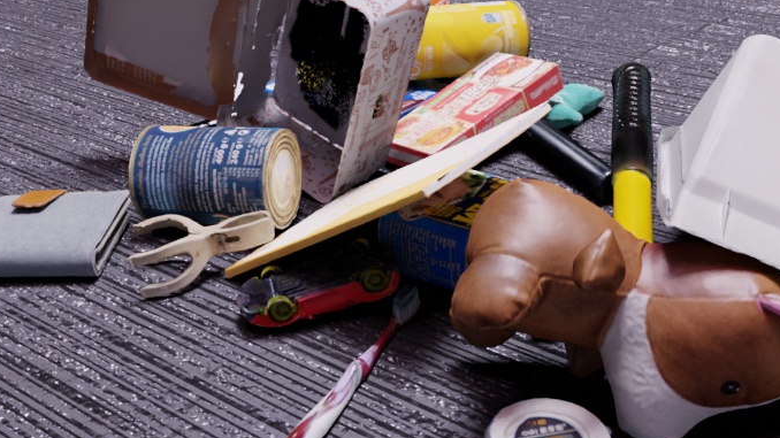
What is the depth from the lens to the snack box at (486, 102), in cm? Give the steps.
Edge pixels: (390, 145), (557, 65)
Actual size across the view ≈ 15.6 cm
Size in pixels = sqrt((557 - 390)^2 + (145 - 65)^2) = 185 px
Focal length ≈ 1060 px
Distance from the camera = focal length * actual size / size in pixels = 1060 * 15.6 / 185 = 89.4 cm
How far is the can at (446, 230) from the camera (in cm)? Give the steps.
Edge pixels: (472, 170), (418, 281)
Actual size across the view ≈ 8.4 cm
Size in pixels = sqrt((472 - 418)^2 + (281 - 170)^2) = 123 px
Distance from the camera = focal length * actual size / size in pixels = 1060 * 8.4 / 123 = 72.4 cm
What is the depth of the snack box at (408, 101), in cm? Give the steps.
Edge pixels: (265, 88), (438, 92)
Actual size across the view ≈ 16.0 cm
Size in pixels = sqrt((438 - 265)^2 + (92 - 88)^2) = 173 px
Distance from the camera = focal length * actual size / size in pixels = 1060 * 16.0 / 173 = 98.0 cm
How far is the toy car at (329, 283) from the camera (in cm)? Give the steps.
Edge pixels: (239, 314), (397, 270)
Actual size across the view ≈ 10.7 cm
Size in pixels = sqrt((397 - 239)^2 + (314 - 270)^2) = 164 px
Distance from the camera = focal length * actual size / size in pixels = 1060 * 10.7 / 164 = 69.2 cm
